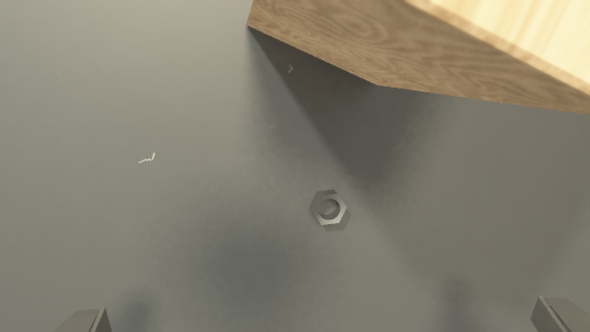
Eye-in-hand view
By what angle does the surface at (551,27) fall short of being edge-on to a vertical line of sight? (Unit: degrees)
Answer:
90
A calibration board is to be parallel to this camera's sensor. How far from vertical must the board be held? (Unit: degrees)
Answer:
75
